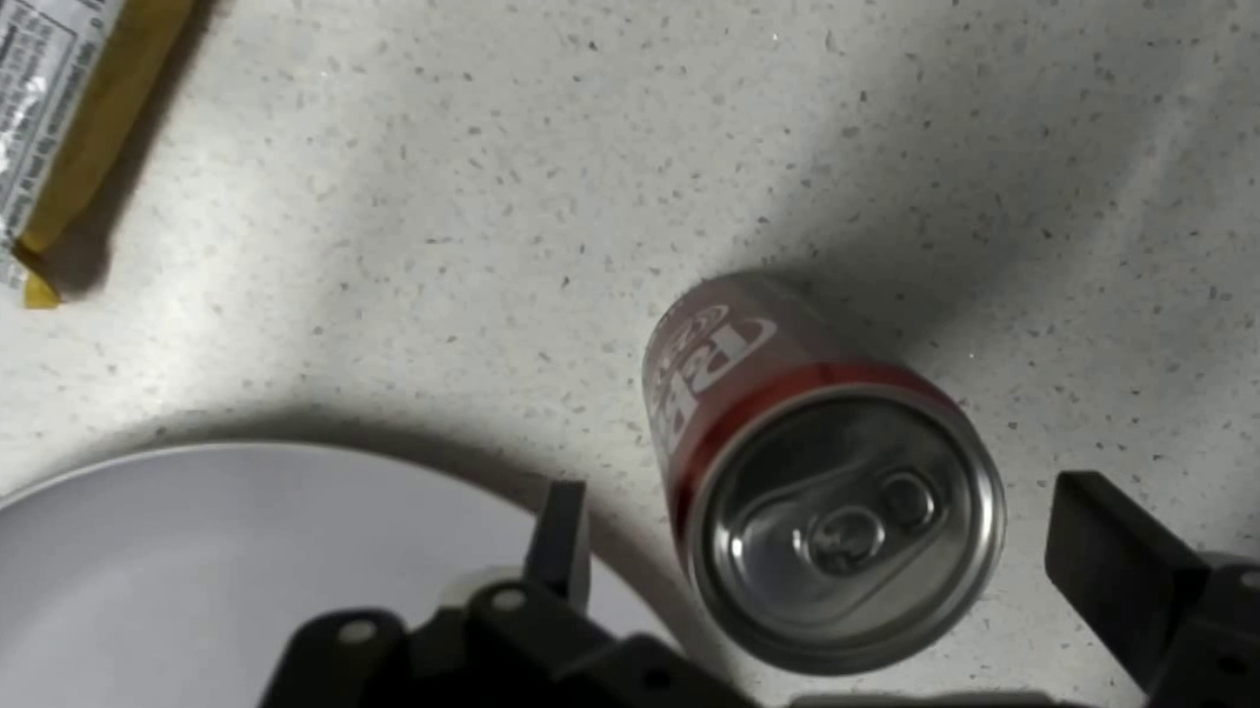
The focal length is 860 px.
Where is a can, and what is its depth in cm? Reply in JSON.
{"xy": [831, 478], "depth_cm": 13.8}
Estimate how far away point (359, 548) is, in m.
0.25
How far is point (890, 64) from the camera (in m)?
0.22
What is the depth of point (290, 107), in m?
0.21
